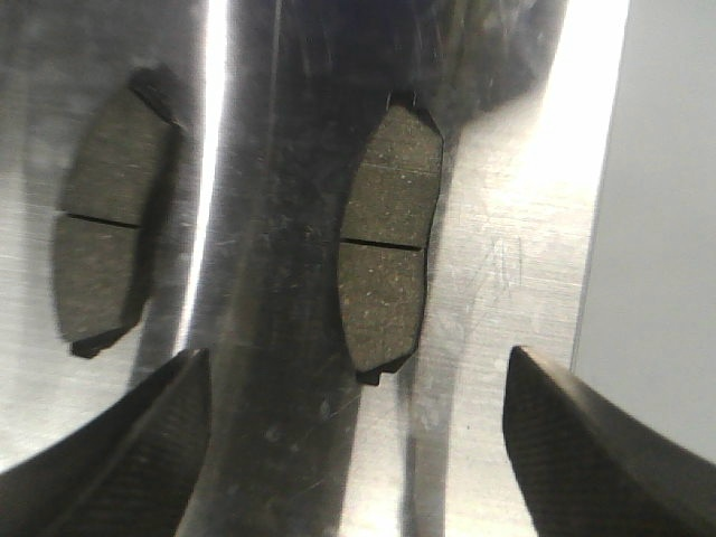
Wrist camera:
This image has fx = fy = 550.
Is it more than 5.5in from the camera to the point at 349,442? Answer yes or no.
=> yes
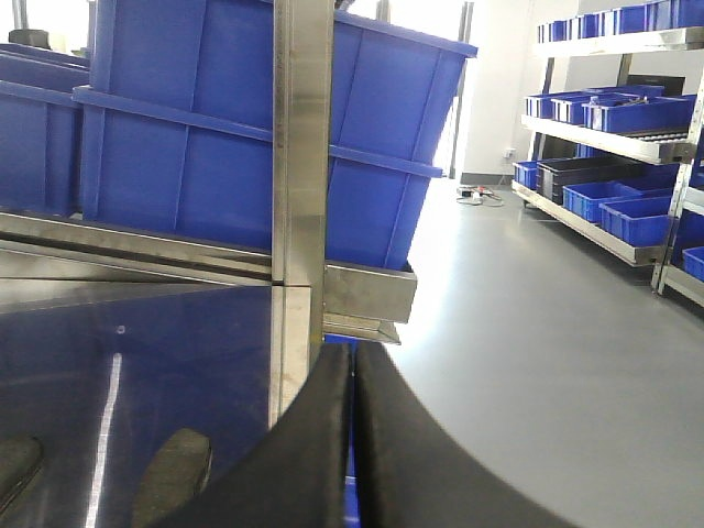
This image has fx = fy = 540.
Is it more than 60in from the camera to the point at 531,294? Answer yes or no.
=> yes
